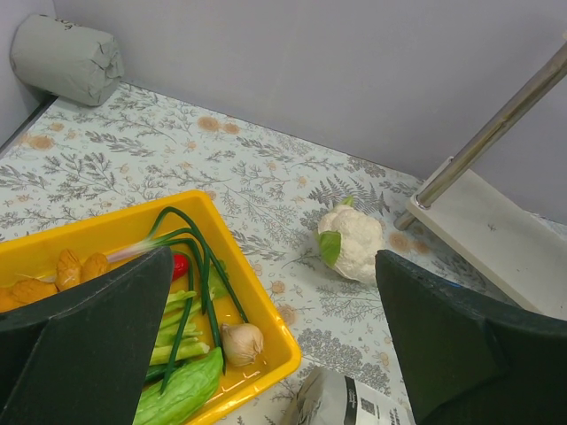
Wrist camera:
What's the camera's distance to pixel <312, 309>? -> 18.2 in
How far away from the viewer does pixel <159, 185> sit? -> 20.0 in
Let me check the distance from pixel <158, 282> to pixel <312, 309>. -> 14.0 in
Pixel <413, 351> and pixel <297, 124>: which one is nearer to the camera? -> pixel <413, 351>
